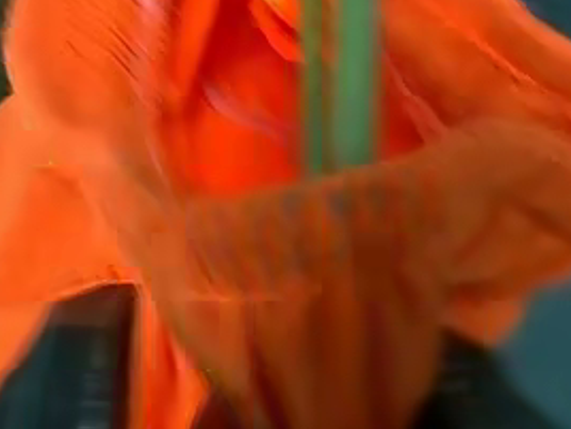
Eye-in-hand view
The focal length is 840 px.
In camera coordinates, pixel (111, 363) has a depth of 3 in.
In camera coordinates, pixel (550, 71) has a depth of 4 in.
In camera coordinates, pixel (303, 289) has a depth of 3 in.
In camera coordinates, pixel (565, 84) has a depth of 4 in.
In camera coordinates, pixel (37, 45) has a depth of 4 in.
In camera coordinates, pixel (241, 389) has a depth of 3 in.
